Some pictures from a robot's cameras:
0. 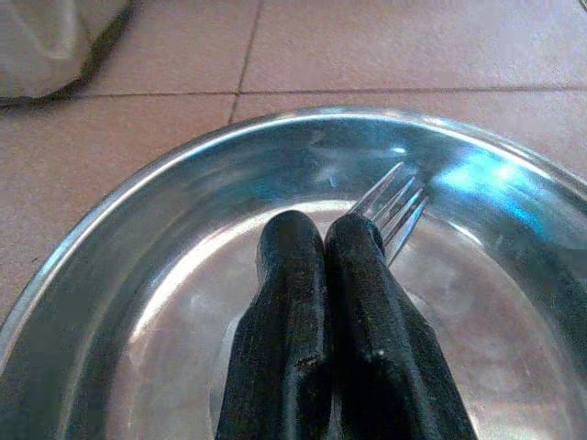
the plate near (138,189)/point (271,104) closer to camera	plate near (138,189)
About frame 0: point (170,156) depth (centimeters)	13.5
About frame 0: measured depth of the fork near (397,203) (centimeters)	13.6
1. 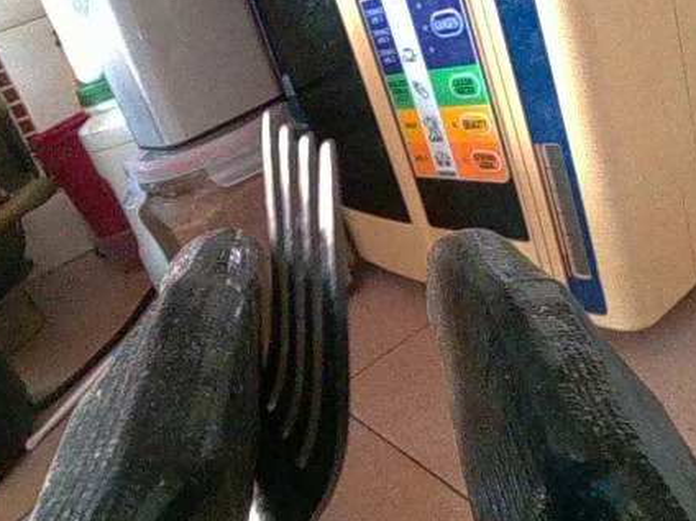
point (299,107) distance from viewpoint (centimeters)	44.1
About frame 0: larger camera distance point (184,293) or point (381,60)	point (381,60)
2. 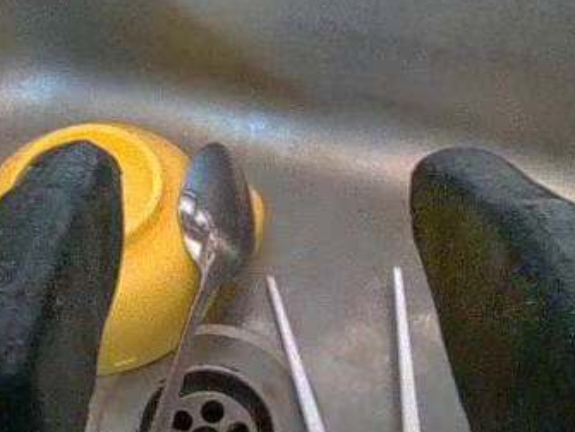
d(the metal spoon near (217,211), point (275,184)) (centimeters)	4.7
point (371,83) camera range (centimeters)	29.3
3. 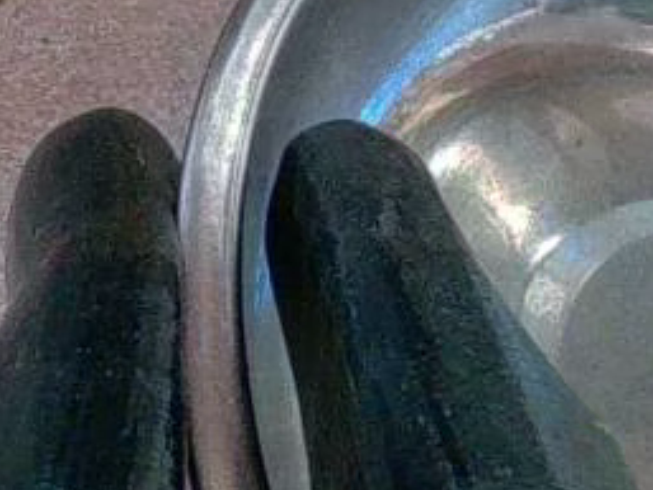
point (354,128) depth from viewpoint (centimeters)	9.6
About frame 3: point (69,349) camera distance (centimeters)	6.6
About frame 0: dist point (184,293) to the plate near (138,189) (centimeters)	4.0
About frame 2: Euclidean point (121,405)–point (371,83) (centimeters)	16.6
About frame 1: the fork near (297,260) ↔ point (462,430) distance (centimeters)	3.3
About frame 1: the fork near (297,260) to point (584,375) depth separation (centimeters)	3.0
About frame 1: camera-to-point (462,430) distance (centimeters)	8.9
